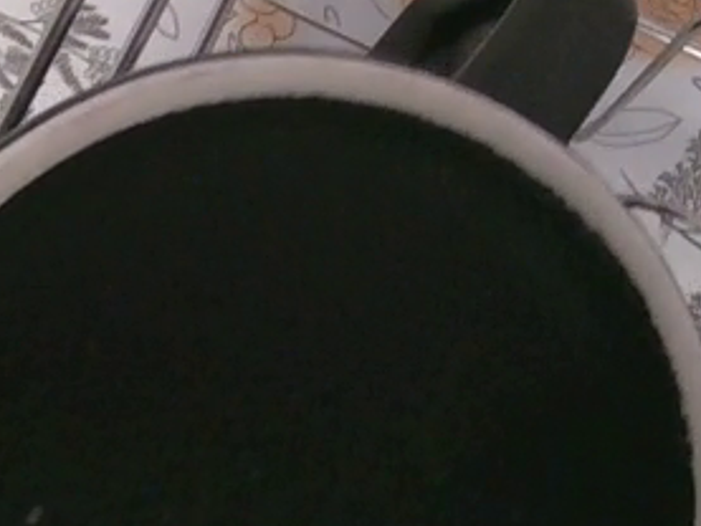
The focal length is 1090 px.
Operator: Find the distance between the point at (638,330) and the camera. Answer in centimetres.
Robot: Approximately 10.2cm.
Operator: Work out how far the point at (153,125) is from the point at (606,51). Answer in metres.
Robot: ~0.057m
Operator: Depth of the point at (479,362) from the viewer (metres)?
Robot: It's 0.100m away.
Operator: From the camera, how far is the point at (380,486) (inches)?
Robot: Somewhere near 3.9in.
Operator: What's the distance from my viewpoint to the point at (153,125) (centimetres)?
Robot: The point at (153,125) sits about 9.0cm away.
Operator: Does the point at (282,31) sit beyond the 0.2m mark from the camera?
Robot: yes
